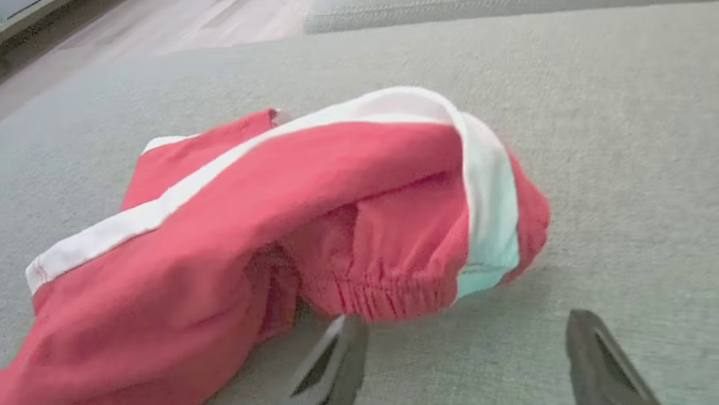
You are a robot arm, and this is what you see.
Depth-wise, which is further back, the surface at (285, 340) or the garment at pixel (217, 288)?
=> The more distant is the surface at (285, 340).
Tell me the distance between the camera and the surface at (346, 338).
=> Around 9.7 centimetres.
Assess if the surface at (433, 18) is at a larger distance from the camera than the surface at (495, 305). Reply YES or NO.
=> YES
